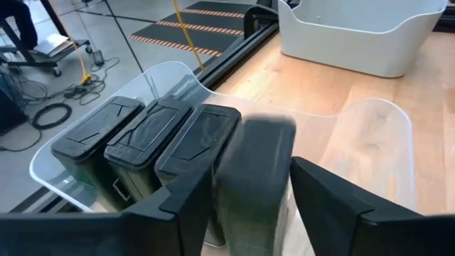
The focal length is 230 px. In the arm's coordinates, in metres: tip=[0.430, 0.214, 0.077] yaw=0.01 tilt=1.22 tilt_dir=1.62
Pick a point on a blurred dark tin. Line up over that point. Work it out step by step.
Blurred dark tin: at (257, 171)
Where the gripper would land: (250, 170)
Offset right in the picture ≈ 0.002 m
Offset up in the picture ≈ -0.007 m
Picture right, in the arm's axes = (cos(yaw), sin(yaw)) = (cos(0.01), sin(0.01)) = (1.000, 0.010)
Picture up, in the arm's axes = (-sin(yaw), cos(yaw)) = (-0.010, 1.000)
Move = offset right × picture right + offset up × picture up = 0.002 × (1.000, 0.010) + (-0.007) × (-0.010, 1.000) = (0.002, -0.007) m
New position = tip + move = (0.430, 0.214) + (0.002, -0.007) = (0.432, 0.207) m
Distance to move = √(0.002² + (-0.007)²) = 0.007 m
Lined up before moving (within 0.02 m)? 0.007 < 0.02, so yes
